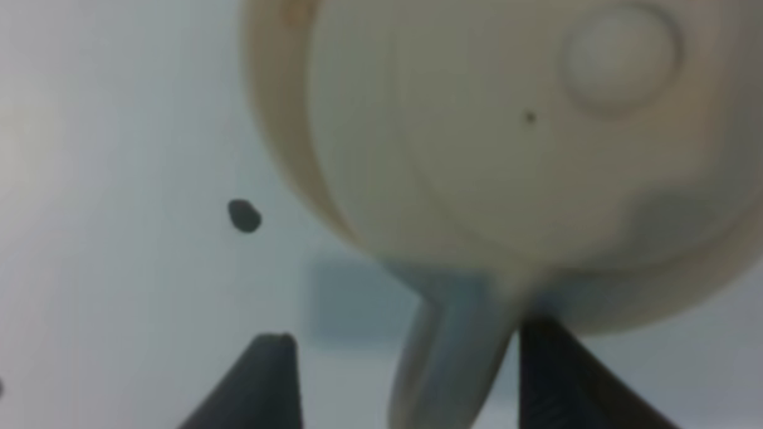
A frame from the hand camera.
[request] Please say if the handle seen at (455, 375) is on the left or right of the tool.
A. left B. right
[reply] B.
